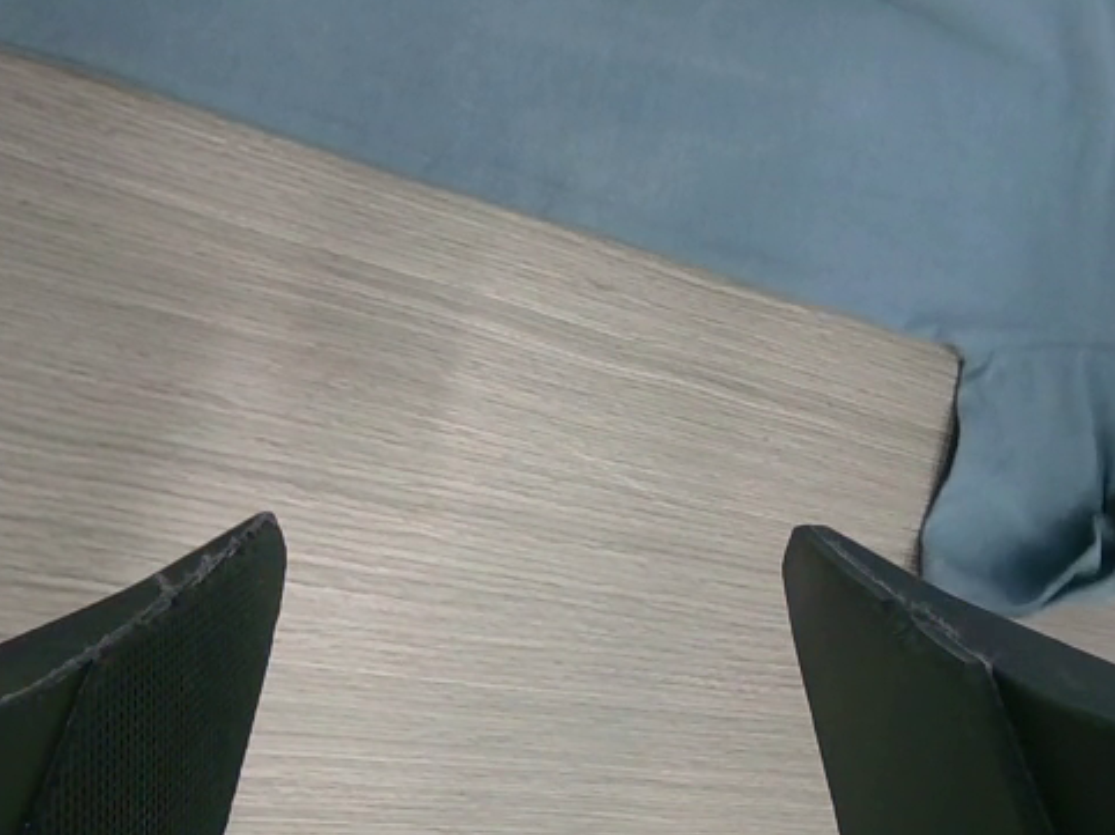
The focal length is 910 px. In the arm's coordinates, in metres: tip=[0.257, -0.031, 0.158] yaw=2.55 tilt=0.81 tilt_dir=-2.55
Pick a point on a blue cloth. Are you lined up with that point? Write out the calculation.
Blue cloth: pixel (746, 70)
Going straight down, the gripper lands at: (372, 420)
Gap right in the image ~ 0.130 m
Gap up in the image ~ 0.115 m
Image right, in the arm's axes = (cos(yaw), sin(yaw)) = (cos(2.55), sin(2.55)) = (-0.830, 0.558)
Image up, in the arm's axes = (-sin(yaw), cos(yaw)) = (-0.558, -0.830)
Move = gap right * image right + gap up * image up = 0.130 * (-0.830, 0.558) + 0.115 * (-0.558, -0.830) = (-0.172, -0.023) m
Goal = tip + move = (0.257, -0.031) + (-0.172, -0.023) = (0.085, -0.054) m
Length of the move = sqrt((-0.172)**2 + (-0.023)**2) = 0.174 m
Lined up (within 0.02 m)? 0.174 >= 0.02, so no
